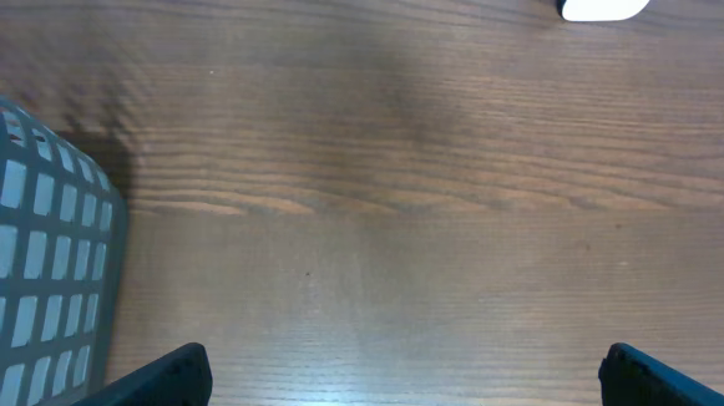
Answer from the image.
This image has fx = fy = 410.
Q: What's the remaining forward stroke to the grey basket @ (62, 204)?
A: 6.2 inches
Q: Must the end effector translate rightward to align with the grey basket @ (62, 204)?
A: no
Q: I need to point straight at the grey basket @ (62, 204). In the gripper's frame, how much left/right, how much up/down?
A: left: 8.3 inches; down: 1.0 inches
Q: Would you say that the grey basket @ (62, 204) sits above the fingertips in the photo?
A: yes
